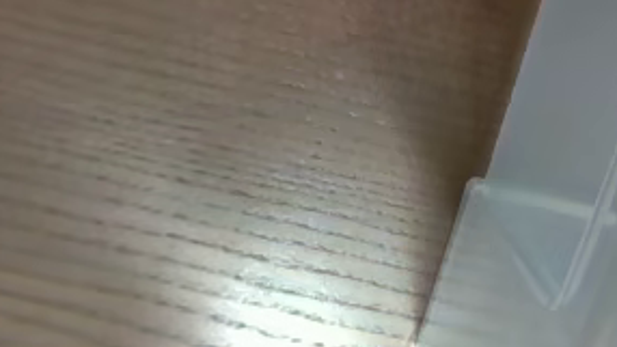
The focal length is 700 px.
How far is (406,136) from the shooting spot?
194 mm

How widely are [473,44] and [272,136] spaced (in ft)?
0.20

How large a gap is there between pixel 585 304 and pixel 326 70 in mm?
102

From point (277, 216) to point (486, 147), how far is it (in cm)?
6.2

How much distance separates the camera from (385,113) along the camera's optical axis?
0.19m

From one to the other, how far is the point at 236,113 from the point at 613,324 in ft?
0.41

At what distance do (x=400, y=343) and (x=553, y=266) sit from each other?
0.171 ft

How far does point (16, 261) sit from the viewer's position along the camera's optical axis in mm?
208

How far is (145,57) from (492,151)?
0.10 m

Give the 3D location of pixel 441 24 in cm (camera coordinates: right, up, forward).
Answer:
(3.5, 3.9, 18.5)

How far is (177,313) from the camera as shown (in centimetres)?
21.1

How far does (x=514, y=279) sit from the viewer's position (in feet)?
0.66

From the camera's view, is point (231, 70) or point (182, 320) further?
point (182, 320)

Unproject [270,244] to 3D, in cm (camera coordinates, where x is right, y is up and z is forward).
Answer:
(-1.0, -2.1, 20.4)

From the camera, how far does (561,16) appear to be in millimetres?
183

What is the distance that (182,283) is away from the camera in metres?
0.21

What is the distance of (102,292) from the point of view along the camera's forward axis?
210mm

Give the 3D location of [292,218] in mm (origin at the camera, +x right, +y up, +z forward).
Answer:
(-4, -13, 202)

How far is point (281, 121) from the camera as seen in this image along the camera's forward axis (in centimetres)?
19.4
